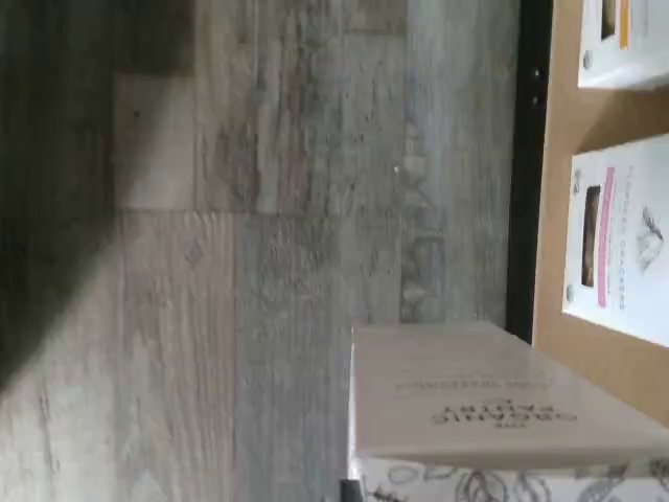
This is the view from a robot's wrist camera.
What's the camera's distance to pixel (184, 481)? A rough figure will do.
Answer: From where the picture was taken, pixel (184, 481) is about 54cm away.
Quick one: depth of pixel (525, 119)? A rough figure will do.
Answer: The camera sees pixel (525, 119) at a depth of 52cm.
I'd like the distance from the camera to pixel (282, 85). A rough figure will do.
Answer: Pixel (282, 85) has a depth from the camera of 52cm.
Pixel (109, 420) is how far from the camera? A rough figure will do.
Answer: Measured from the camera, pixel (109, 420) is 52cm away.
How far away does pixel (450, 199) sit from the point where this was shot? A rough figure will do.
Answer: From the look of it, pixel (450, 199) is 55cm from the camera.
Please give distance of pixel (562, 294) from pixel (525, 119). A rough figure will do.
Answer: A string stretched from pixel (562, 294) to pixel (525, 119) would measure 15cm.
